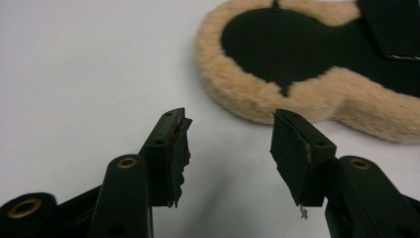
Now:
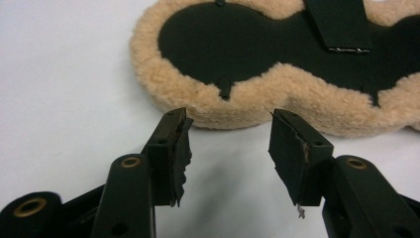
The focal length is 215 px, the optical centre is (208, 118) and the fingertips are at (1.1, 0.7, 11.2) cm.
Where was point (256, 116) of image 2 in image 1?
[311, 115]
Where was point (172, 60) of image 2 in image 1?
[236, 59]
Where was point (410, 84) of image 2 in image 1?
out of view
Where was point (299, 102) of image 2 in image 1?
[355, 104]
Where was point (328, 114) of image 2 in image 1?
[385, 118]
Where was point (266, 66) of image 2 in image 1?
[323, 69]
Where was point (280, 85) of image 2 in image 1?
[337, 87]
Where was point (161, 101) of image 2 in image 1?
[224, 95]
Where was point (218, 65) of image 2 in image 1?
[277, 66]
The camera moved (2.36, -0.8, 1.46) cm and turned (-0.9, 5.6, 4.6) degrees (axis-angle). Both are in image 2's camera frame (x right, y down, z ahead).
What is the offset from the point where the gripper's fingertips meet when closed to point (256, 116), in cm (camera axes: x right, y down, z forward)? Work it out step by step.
Same point in image 1: (311, 115)
Lens distortion: small
Corrected for the turn = (311, 115) rotated by (0.9, -5.6, -4.6) degrees = (286, 105)
Parallax in x = 286 - 256 = 30 px
Pixels from centre = 286 - 208 = 78 px
Depth = (focal length * move right - pixels from centre * move ahead) / parallax = (215 * 2.36 - 78 * 1.46) / 30 = (507.4 - 113.88) / 30 = 393.52 / 30 = 13.1 cm
Right of the camera = (x - centre x) * depth / focal length = (256 - 208) * 13.1 / 215 = 2.9 cm
Down from the camera = (y - centre y) * depth / focal length = (116 - 118) * 13.1 / 215 = -0.1 cm
From the fingertips = (right, down, depth) - fingertips = (2.9, -0.1, 13.1) - (1.1, 0.7, 11.2) = (1.8, -0.8, 1.9) cm
If I closed now, would that point be between the fingertips? no
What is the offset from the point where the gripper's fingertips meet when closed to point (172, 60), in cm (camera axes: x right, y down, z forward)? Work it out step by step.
Same point in image 1: (236, 59)
Lens distortion: small
Corrected for the turn = (236, 59) rotated by (0.9, -5.6, -4.6) degrees = (210, 55)
Parallax in x = 210 - 172 = 38 px
Pixels from centre = 210 - 208 = 2 px
Depth = (focal length * move right - pixels from centre * move ahead) / parallax = (215 * 2.36 - 2 * 1.46) / 38 = (507.4 - 2.92) / 38 = 504.48 / 38 = 13.3 cm
Right of the camera = (x - centre x) * depth / focal length = (172 - 208) * 13.3 / 215 = -2.2 cm
Down from the camera = (y - centre y) * depth / focal length = (60 - 118) * 13.3 / 215 = -3.6 cm
From the fingertips = (right, down, depth) - fingertips = (-2.2, -3.6, 13.3) - (1.1, 0.7, 11.2) = (-3.3, -4.3, 2.1) cm
If I closed now, would that point be between the fingertips? no
